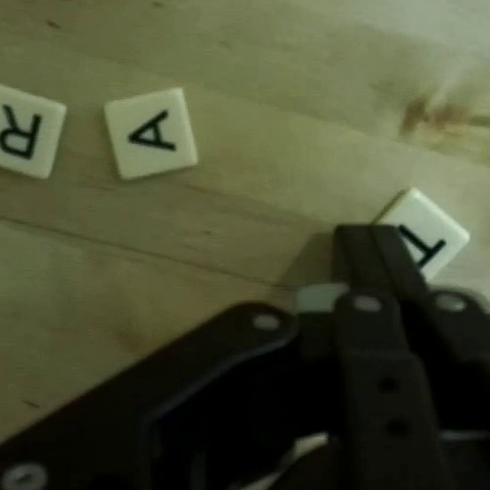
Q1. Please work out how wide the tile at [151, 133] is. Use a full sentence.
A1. The tile at [151, 133] has a width of 2.0 cm.

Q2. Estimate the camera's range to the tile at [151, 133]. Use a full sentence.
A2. The estimated depth of the tile at [151, 133] from the camera is 16.9 cm.

